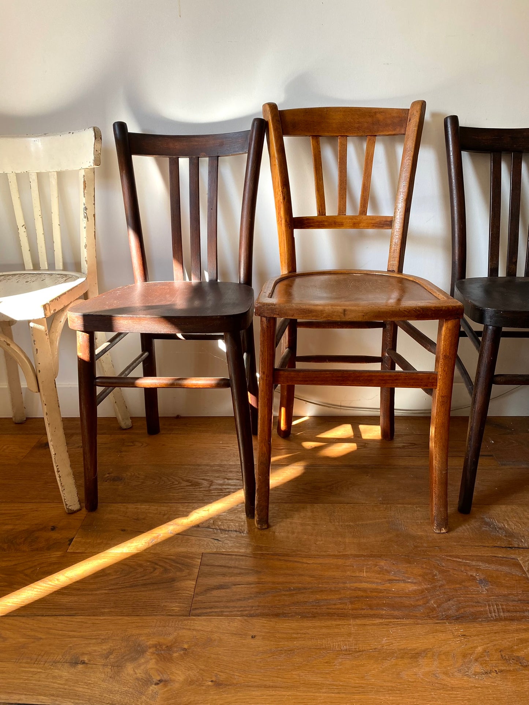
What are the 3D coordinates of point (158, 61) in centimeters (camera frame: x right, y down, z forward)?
(-29, -79, 132)

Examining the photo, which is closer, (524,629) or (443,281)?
(524,629)

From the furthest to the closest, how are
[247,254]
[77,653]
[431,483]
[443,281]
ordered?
[443,281]
[247,254]
[431,483]
[77,653]

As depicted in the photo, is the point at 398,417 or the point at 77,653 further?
the point at 398,417

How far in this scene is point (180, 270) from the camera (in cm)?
133

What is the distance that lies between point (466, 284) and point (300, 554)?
2.44 feet

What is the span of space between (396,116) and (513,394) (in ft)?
3.07

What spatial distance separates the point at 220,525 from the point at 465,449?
0.68 m

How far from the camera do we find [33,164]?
130 cm

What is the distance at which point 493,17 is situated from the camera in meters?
1.26

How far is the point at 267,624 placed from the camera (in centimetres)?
83

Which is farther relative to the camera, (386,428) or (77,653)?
(386,428)

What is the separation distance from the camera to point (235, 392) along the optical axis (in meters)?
1.02

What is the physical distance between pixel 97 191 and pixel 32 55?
1.25 feet

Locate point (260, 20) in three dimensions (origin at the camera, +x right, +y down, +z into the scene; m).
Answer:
(-0.01, -0.87, 1.28)

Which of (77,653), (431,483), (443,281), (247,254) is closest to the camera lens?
(77,653)

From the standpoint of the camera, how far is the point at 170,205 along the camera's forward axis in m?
1.34

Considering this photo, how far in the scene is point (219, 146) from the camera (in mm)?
1252

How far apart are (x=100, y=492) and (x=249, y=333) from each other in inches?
21.7

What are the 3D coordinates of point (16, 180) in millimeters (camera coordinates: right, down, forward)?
(-697, -484, 1370)

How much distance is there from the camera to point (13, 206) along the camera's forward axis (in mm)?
1452

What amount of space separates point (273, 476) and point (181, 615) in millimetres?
472

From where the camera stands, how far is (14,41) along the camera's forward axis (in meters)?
1.32
